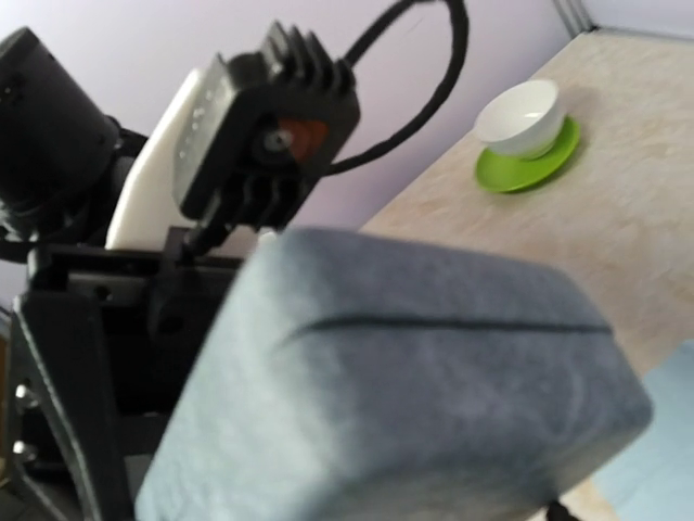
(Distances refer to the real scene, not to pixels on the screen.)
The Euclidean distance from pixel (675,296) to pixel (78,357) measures 473 mm.
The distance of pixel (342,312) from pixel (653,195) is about 573 mm.
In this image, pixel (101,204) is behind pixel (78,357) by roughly 91 mm.
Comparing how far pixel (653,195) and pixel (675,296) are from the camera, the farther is pixel (653,195).
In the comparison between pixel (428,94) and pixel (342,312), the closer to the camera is pixel (342,312).
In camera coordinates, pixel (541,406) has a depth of 66 mm.
